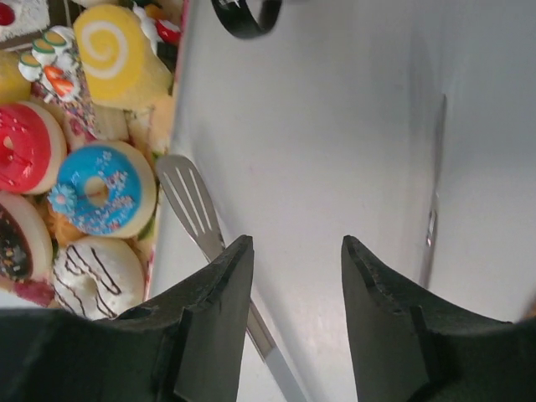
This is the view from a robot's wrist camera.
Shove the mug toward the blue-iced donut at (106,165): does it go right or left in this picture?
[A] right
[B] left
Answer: B
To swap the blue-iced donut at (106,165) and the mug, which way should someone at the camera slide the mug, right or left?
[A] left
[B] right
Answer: A
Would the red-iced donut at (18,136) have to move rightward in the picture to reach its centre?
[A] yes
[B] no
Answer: A
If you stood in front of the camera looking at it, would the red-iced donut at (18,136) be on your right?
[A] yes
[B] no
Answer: A
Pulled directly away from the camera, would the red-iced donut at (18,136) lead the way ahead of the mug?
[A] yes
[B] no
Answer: A
